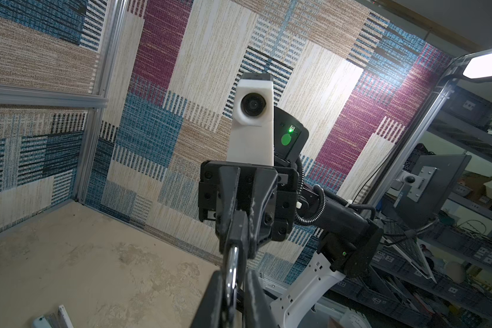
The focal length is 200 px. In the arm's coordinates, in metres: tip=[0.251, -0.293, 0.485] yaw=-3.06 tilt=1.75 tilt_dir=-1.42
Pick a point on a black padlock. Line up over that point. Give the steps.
Black padlock: pixel (240, 230)
Going straight down, the gripper lands at: (233, 281)
Offset right in the image ≈ 0.000 m
Offset up in the image ≈ 0.022 m
Image right, in the arm's axes = (cos(yaw), sin(yaw)) = (cos(-3.06), sin(-3.06)) = (-0.997, -0.082)
Image up, in the arm's axes = (-sin(yaw), cos(yaw)) = (0.082, -0.997)
Move = offset right * image right + offset up * image up = 0.000 * (-0.997, -0.082) + 0.022 * (0.082, -0.997) = (0.002, -0.022) m
Target = tip + move = (0.251, -0.293) + (0.002, -0.022) = (0.253, -0.315) m
Length of the move = sqrt(0.002^2 + (-0.022)^2) = 0.022 m
Already lined up (within 0.02 m)? 0.022 >= 0.02, so no
